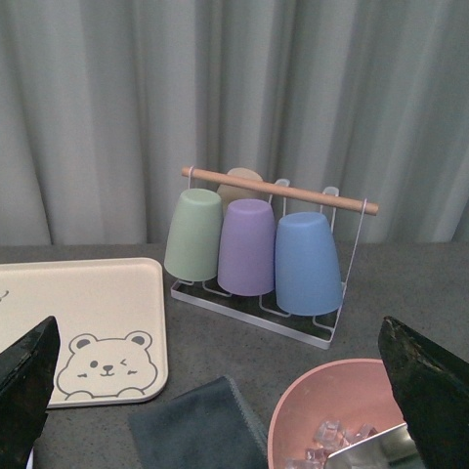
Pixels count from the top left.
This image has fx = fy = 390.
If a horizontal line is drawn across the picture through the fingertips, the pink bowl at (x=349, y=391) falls below it.
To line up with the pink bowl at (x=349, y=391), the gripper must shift right.
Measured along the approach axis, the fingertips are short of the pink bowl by 16 cm.
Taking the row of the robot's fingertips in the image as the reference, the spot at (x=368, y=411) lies below it.
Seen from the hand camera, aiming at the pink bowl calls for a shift down.
